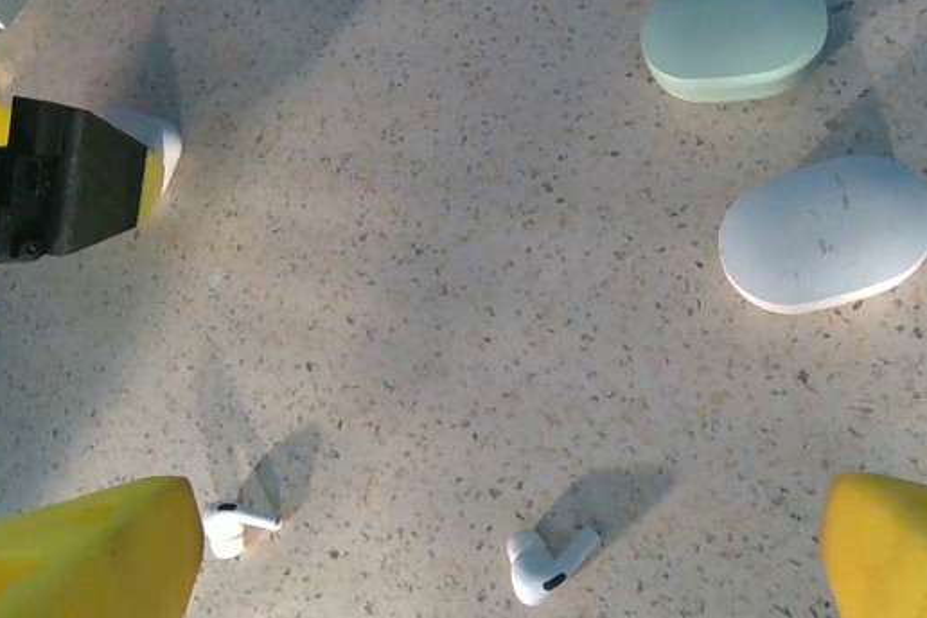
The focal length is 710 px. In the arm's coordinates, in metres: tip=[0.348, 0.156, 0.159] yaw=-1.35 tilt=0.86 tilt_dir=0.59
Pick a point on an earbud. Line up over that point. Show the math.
Earbud: at (538, 575)
Going straight down, the gripper lands at: (688, 495)
Error right in the picture ~ -0.046 m
Error up in the picture ~ -0.023 m
Picture right, in the arm's axes = (cos(yaw), sin(yaw)) = (cos(-1.35), sin(-1.35)) = (0.219, -0.976)
Picture up, in the arm's axes = (-sin(yaw), cos(yaw)) = (0.976, 0.219)
Move = error right * picture right + error up * picture up = -0.046 * (0.219, -0.976) + (-0.023) * (0.976, 0.219) = (-0.033, 0.040) m
Target = tip + move = (0.348, 0.156) + (-0.033, 0.040) = (0.315, 0.196) m
Length of the move = sqrt((-0.033)**2 + 0.040**2) = 0.052 m
Lined up to begin with (within 0.02 m)? 0.052 >= 0.02, so no
